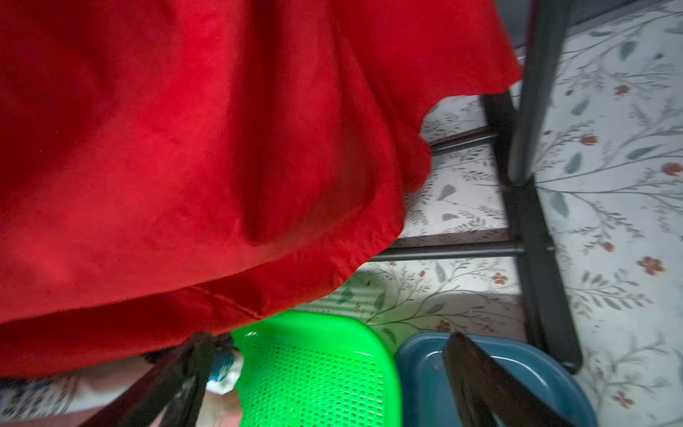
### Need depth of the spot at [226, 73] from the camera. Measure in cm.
13.3cm.

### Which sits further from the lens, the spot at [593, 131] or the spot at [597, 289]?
The spot at [593, 131].

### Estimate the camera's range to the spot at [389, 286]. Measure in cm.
36.5cm.

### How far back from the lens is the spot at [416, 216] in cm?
38.5cm.

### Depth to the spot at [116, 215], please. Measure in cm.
12.7cm.

